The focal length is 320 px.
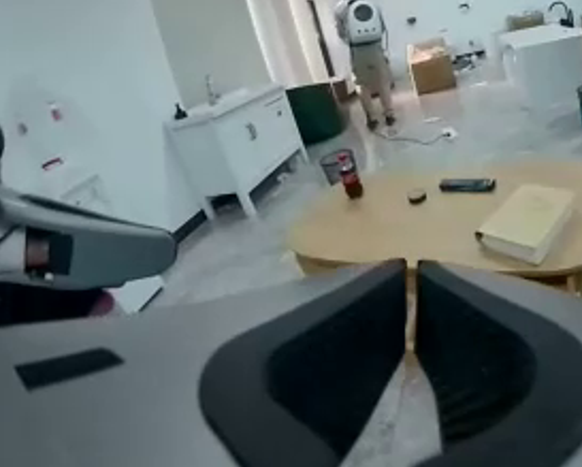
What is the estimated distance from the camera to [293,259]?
1.84m

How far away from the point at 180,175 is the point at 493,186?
229.0cm

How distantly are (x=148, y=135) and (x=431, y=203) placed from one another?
210.6cm

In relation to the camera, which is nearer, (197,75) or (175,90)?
(175,90)

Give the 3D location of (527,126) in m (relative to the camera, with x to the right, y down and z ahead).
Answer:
(1.714, -0.693, 1.858)

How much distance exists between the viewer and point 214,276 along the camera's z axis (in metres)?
2.02

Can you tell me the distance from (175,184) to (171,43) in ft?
3.86

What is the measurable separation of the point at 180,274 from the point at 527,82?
2.93 metres

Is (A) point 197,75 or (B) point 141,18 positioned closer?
(B) point 141,18

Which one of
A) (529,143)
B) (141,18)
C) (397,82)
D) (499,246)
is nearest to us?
(499,246)

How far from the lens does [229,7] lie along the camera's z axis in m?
3.04

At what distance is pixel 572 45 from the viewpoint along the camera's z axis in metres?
1.56

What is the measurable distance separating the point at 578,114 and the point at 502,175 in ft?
5.84

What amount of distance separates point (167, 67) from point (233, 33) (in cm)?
113.9

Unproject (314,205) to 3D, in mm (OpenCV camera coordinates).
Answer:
(82, -98, 1214)

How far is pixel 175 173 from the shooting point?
2548 millimetres

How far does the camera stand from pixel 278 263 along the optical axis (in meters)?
1.87

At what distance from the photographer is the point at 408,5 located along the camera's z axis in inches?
164.60

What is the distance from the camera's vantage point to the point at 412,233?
847 millimetres

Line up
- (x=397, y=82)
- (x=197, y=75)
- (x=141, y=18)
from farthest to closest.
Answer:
(x=397, y=82)
(x=197, y=75)
(x=141, y=18)

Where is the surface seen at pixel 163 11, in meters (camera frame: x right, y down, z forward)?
(-1.228, -1.714, 2.412)

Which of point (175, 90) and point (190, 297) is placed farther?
point (175, 90)

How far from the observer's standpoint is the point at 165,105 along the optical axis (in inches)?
95.51
